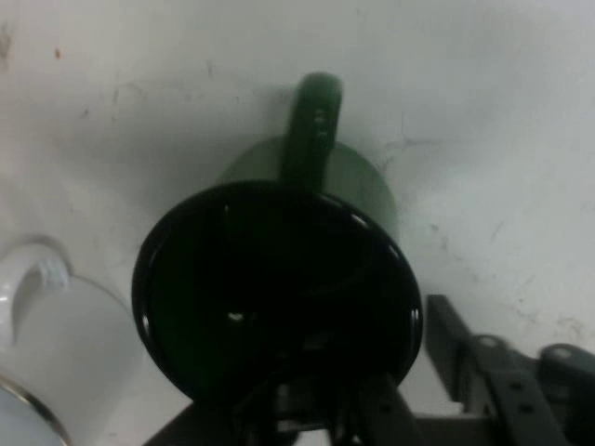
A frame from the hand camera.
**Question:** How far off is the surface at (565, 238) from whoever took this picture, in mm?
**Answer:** 246 millimetres

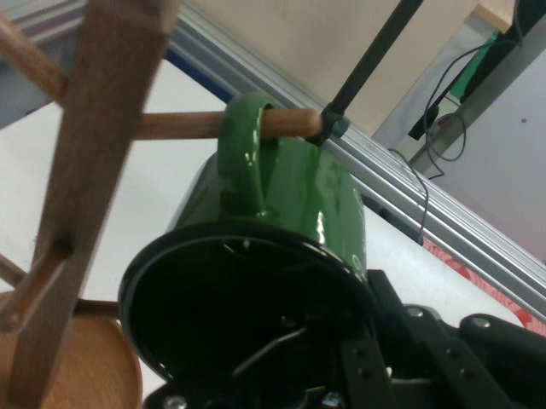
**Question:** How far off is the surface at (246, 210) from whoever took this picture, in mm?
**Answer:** 135 millimetres

